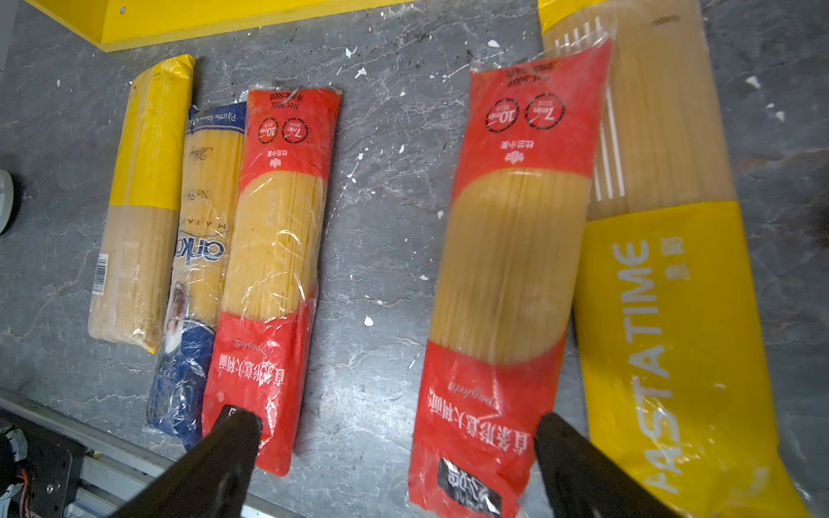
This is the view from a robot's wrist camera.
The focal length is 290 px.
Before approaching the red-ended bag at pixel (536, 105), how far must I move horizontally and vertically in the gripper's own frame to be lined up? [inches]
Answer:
Right 3.4 inches, up 3.4 inches.
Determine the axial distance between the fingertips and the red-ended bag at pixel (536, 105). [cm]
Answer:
13.1 centimetres.
